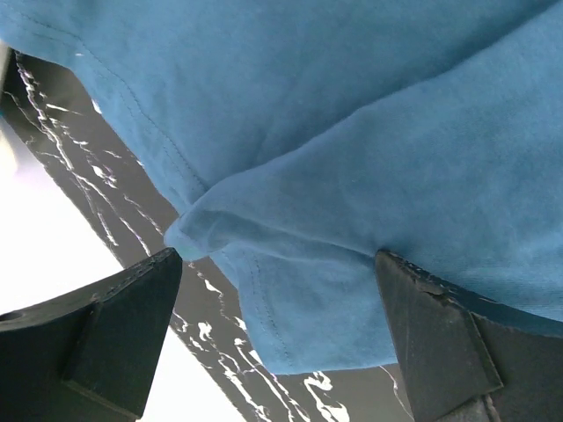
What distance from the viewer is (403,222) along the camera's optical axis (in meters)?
0.131

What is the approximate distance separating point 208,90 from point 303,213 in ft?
0.232

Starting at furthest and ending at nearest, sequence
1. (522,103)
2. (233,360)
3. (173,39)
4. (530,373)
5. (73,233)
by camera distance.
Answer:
(73,233) → (233,360) → (173,39) → (522,103) → (530,373)

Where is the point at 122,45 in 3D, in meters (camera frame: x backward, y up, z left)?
(-0.165, 0.082, 0.078)

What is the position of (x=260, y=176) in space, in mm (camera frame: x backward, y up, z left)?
(-148, 16, 9)

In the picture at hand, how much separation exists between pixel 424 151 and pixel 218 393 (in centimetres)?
26.5

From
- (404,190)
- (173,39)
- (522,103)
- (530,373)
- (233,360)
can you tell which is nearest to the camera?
(530,373)

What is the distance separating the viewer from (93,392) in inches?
3.23

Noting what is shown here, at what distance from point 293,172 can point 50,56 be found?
0.138m

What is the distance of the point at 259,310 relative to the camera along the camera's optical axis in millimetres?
186

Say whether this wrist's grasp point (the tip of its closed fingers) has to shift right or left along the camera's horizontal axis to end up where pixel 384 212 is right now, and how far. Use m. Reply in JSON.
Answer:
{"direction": "right", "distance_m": 0.041}

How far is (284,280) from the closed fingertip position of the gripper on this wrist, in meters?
0.028

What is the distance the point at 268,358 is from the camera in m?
0.194

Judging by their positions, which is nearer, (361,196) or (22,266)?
(361,196)

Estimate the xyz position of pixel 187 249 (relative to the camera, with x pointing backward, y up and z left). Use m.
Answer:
(-0.171, -0.017, 0.047)

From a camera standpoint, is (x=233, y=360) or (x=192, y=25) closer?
(x=192, y=25)

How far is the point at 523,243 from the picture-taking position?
0.116 metres

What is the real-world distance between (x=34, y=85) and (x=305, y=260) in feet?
0.657

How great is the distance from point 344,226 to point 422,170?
3.7 centimetres

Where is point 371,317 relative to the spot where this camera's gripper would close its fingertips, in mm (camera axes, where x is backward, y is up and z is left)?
(-9, -29, -43)

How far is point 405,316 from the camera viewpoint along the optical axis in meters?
0.116

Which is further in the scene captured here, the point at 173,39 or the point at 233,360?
the point at 233,360

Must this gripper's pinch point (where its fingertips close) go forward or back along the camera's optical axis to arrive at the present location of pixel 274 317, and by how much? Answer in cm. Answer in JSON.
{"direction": "forward", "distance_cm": 3.4}

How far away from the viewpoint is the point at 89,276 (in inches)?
11.73

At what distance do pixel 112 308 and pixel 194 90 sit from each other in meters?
0.107

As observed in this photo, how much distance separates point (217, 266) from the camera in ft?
0.685

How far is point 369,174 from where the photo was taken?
128 millimetres
